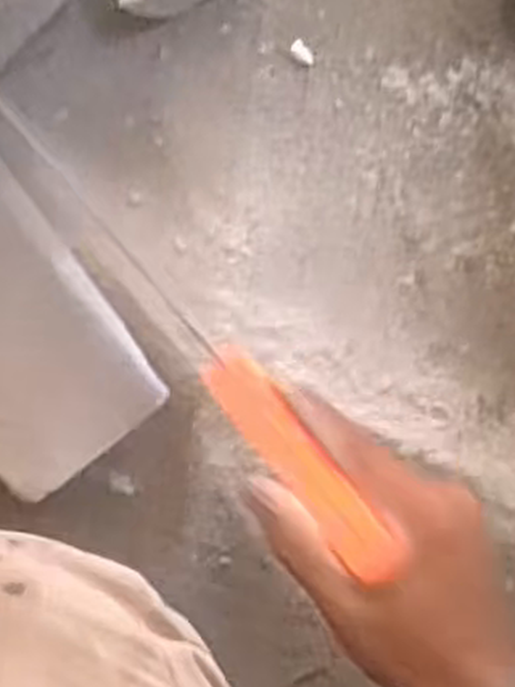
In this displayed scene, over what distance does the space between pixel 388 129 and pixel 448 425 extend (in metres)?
0.183

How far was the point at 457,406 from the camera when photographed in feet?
2.066

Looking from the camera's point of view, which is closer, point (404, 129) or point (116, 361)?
point (116, 361)

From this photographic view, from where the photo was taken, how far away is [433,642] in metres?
0.423

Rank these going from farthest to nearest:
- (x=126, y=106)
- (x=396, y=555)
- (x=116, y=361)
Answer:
(x=126, y=106), (x=116, y=361), (x=396, y=555)

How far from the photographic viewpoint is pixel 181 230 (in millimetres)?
627

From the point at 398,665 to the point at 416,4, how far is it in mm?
397

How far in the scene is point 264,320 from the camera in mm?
628

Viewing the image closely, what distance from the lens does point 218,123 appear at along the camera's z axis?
0.626 m

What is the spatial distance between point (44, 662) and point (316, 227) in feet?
1.196

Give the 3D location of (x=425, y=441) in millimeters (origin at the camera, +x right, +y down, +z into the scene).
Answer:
(103, 61, 627)

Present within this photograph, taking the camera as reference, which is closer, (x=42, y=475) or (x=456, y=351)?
(x=42, y=475)

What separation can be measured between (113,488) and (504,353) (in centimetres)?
25.4

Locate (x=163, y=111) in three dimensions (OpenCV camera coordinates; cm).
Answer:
(-5.6, -13.7, 62.3)

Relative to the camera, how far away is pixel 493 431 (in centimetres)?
63.0

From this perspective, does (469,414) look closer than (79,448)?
No

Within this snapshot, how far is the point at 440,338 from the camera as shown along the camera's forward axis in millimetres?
630

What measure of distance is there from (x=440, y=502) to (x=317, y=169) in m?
0.266

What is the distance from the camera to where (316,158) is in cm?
62.8

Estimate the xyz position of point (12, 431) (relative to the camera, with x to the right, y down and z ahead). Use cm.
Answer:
(-13.4, 4.8, 55.3)

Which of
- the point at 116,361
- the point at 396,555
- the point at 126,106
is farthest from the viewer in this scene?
the point at 126,106

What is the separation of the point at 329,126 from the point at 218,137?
67 mm

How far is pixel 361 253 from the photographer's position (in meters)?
0.627
